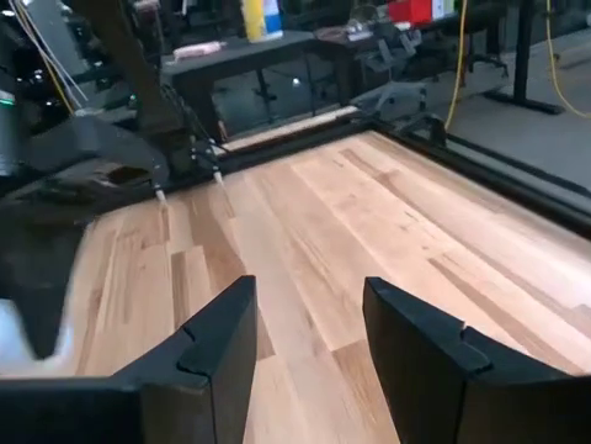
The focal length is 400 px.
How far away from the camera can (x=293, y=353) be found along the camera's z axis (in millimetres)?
340

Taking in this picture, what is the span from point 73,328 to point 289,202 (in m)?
0.320

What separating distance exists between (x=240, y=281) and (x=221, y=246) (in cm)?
42.7

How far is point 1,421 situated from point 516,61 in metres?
3.534

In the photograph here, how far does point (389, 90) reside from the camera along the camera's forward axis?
3.658 m

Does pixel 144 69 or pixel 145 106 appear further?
pixel 145 106

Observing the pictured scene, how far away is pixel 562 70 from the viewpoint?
134.89 inches

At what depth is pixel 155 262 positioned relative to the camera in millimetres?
516

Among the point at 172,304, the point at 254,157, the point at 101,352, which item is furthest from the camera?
the point at 254,157

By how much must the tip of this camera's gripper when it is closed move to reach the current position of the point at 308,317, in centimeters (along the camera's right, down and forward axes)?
(0.6, 7.1, 26.4)

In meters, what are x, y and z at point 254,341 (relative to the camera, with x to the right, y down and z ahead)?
(-0.010, 0.029, 0.096)

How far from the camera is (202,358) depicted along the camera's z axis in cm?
6.2

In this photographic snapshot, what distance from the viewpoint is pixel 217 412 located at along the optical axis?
6.3 centimetres

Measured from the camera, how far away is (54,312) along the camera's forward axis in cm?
20.0

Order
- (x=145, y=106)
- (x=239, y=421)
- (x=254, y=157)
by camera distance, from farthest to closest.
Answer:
(x=254, y=157) → (x=145, y=106) → (x=239, y=421)

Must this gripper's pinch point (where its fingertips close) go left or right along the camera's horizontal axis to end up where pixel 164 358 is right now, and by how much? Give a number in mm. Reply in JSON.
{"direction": "left", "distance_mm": 27}

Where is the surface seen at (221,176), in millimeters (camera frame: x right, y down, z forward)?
(-136, -81, 718)

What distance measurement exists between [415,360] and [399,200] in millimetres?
469

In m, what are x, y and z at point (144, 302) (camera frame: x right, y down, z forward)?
(-0.172, 0.091, 0.444)

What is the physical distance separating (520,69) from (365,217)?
3.100m

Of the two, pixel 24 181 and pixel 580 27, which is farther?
pixel 580 27

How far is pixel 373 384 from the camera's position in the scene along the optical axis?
0.983 feet

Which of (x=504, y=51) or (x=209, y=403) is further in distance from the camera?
(x=504, y=51)

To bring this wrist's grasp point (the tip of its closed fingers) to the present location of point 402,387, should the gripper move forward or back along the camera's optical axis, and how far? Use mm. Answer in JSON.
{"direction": "back", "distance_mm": 28}

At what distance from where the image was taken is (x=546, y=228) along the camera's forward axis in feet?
1.365

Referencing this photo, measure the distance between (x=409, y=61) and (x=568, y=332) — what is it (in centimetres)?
379.5

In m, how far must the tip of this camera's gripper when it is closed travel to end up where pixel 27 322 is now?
0.163
